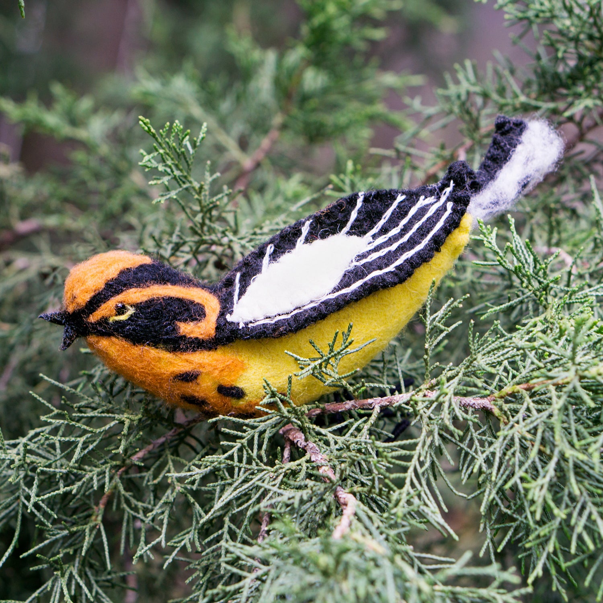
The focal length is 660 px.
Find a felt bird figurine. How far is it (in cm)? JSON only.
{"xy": [294, 287], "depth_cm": 17.0}
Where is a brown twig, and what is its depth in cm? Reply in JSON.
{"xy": [433, 393], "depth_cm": 17.1}
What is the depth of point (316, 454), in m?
0.168
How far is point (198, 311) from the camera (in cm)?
17.2
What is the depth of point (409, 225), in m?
0.173
